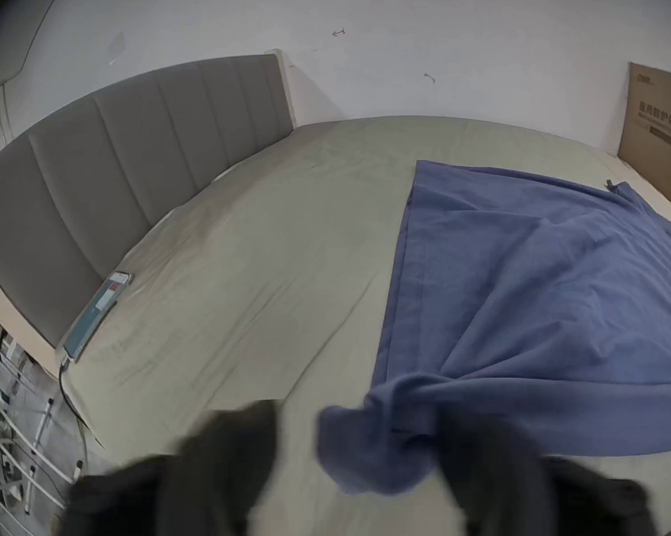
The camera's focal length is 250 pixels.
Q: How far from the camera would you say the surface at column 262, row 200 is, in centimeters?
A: 41.1 cm
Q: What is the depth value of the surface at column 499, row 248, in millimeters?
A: 217 mm
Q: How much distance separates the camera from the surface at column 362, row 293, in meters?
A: 0.212 m
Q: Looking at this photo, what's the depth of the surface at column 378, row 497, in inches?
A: 3.7 in
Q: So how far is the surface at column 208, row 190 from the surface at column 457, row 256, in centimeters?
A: 56.9 cm
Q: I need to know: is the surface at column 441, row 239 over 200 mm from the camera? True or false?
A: true
